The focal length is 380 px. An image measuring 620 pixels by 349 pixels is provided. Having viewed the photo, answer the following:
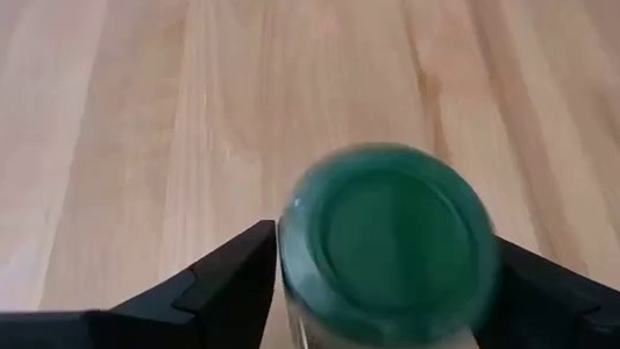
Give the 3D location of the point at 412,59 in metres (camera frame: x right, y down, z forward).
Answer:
(0.064, -0.072, 0.233)

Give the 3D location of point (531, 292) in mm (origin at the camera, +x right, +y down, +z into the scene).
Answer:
(41, 22, 68)

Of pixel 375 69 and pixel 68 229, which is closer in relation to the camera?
pixel 68 229

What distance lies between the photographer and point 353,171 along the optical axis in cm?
7.7

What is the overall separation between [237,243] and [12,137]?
0.562 ft

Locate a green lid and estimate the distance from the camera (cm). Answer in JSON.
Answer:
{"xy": [387, 254], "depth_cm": 7.0}

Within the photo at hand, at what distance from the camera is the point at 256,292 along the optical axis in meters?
0.086

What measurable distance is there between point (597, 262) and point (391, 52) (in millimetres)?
162

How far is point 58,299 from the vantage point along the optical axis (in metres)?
0.163

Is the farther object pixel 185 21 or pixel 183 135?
pixel 185 21

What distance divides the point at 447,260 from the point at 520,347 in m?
0.025

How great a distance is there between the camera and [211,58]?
22.3 cm

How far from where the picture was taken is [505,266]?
0.251ft

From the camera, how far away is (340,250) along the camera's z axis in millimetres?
71

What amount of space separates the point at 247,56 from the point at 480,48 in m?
0.150

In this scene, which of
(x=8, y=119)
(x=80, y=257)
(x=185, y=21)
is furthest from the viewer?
(x=185, y=21)

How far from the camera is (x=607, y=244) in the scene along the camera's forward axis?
189 mm

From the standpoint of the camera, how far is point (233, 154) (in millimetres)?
198
